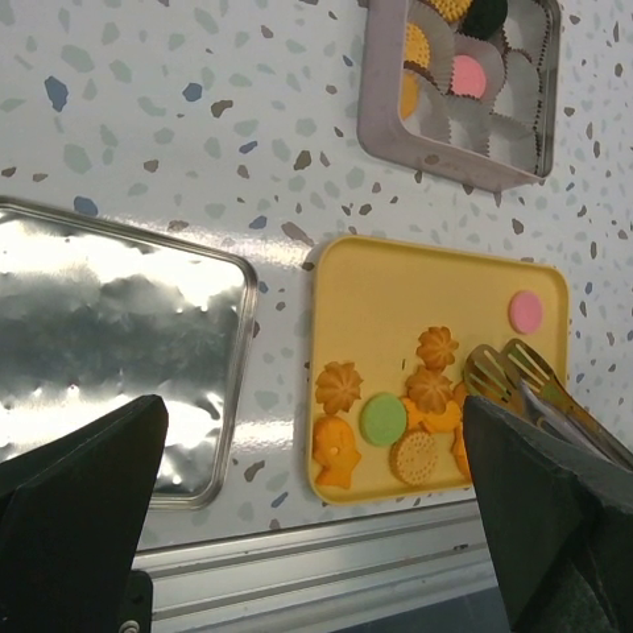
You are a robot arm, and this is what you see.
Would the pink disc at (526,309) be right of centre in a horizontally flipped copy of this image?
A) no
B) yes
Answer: A)
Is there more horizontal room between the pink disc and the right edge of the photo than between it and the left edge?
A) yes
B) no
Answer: B)
